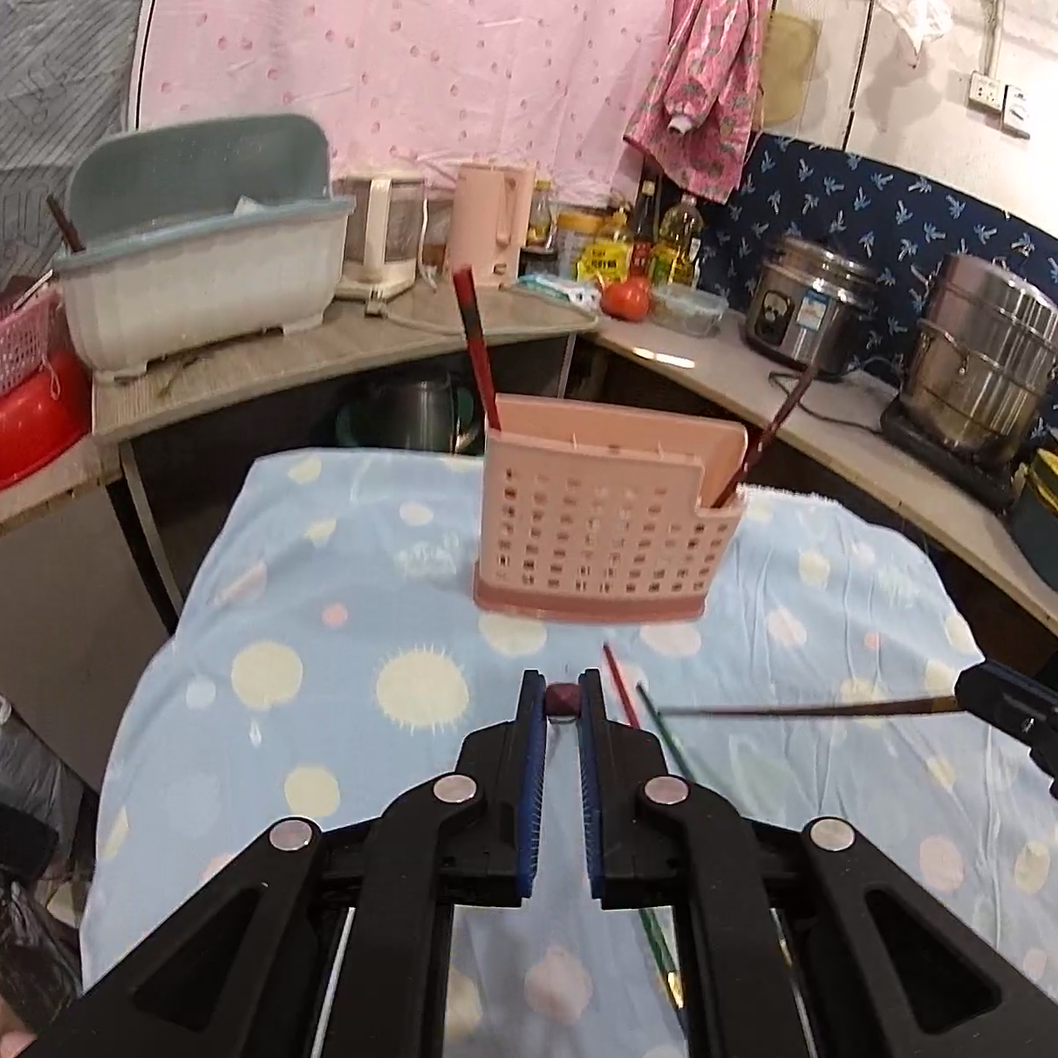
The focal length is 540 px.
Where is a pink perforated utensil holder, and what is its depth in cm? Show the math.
Location: (596, 524)
Opposite edges: (483, 501), (736, 529)
Apparent size = √((736 − 483)² + (529 − 501)²) = 255 px
Actual size ≈ 18.0 cm
Depth = focal length × actual size / apparent size = 540 × 18.0 / 255 = 38.1 cm
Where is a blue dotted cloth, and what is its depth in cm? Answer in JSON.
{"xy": [330, 665], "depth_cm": 33.5}
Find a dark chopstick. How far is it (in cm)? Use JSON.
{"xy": [465, 291], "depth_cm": 25.7}
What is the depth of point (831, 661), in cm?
40.8
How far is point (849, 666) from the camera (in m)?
0.407
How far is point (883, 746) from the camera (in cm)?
34.4
